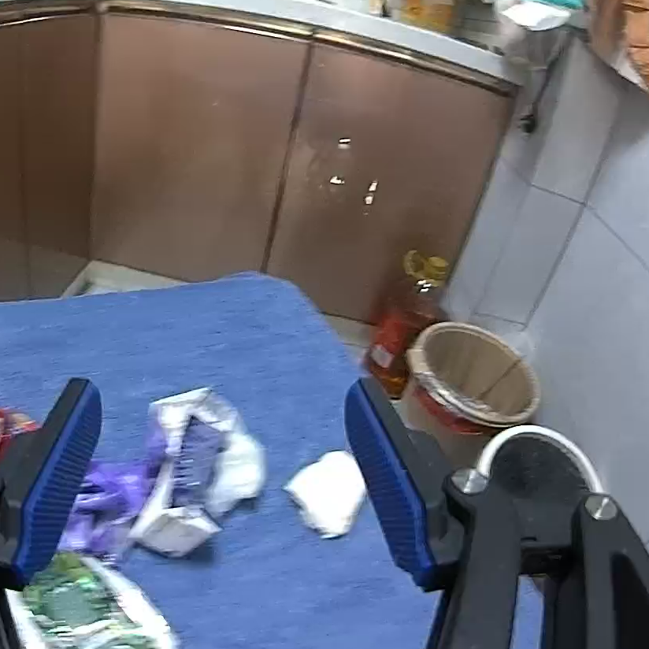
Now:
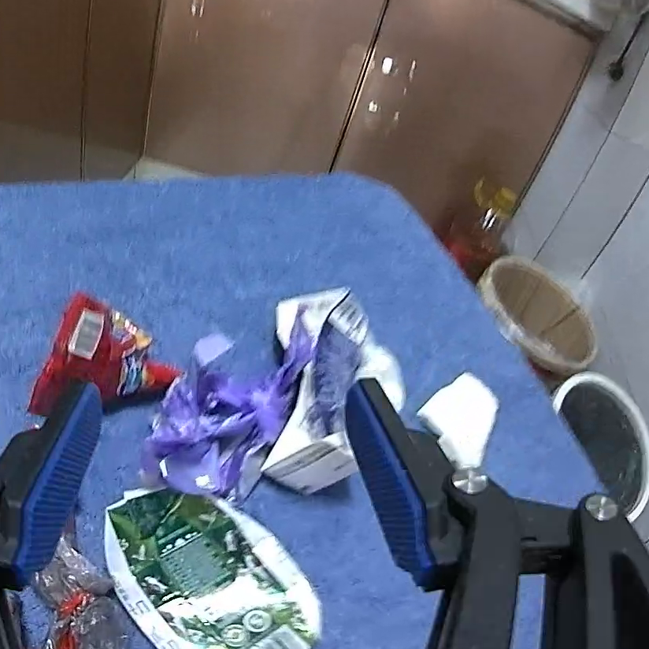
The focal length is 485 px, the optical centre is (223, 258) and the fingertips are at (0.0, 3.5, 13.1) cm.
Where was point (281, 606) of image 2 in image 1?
[140, 643]
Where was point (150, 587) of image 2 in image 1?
[40, 623]
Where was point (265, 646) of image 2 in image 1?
out of view
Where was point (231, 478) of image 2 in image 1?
[105, 542]
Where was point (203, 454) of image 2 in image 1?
[76, 523]
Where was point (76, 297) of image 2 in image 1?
out of view
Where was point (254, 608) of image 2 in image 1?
[118, 643]
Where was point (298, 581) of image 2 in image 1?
[159, 625]
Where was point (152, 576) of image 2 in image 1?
[41, 614]
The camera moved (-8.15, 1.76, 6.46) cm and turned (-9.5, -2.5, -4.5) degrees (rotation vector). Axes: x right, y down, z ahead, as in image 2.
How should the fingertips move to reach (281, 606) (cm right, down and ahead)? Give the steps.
Same point in image 1: (140, 643)
Lens distortion: too large to triangulate
Depth by eye ≈ 18.8 cm
Right of the camera ≈ 2.8 cm
Down from the camera ≈ 16.8 cm
From the fingertips = (right, down, depth) - fingertips = (2.8, 16.8, 18.8) - (0.0, 3.5, 13.1) = (2.8, 13.3, 5.7) cm
Between the fingers? no
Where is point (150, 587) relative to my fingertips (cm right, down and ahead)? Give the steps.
Same point in image 1: (40, 623)
Lens distortion: too large to triangulate
Depth by eye ≈ 18.8 cm
Right of the camera ≈ -3.4 cm
Down from the camera ≈ 15.5 cm
From the fingertips = (right, down, depth) - fingertips = (-3.4, 15.5, 18.8) - (0.0, 3.5, 13.1) = (-3.4, 12.0, 5.7) cm
Between the fingers? no
